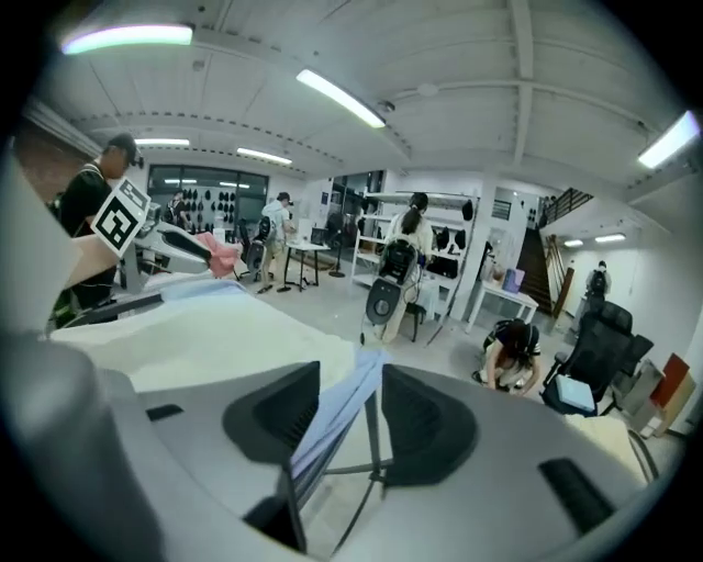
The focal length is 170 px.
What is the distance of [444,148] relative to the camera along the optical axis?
2260 mm

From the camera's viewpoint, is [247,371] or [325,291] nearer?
[247,371]

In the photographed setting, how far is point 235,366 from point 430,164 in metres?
3.678

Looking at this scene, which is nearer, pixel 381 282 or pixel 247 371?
pixel 247 371

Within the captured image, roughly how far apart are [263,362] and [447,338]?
231.3 cm

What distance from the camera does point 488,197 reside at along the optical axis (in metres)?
2.046

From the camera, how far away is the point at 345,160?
3.674m

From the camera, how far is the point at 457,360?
155.9cm

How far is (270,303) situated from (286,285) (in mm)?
696

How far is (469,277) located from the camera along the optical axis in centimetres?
242.7

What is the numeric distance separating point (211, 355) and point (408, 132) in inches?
131.92

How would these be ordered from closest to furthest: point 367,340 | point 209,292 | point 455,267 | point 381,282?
point 209,292, point 381,282, point 367,340, point 455,267

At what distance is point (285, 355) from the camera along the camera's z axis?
0.722 ft

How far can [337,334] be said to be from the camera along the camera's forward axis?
71.70 inches

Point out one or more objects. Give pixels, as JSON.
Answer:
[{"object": "lavender sleeve hem", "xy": [335, 428]}]

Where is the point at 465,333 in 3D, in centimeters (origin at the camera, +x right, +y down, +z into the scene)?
(161.7, 74.0, 214.4)

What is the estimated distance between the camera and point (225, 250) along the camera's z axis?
2.431 metres

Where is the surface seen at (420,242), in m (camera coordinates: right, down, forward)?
(0.579, -0.372, 1.415)
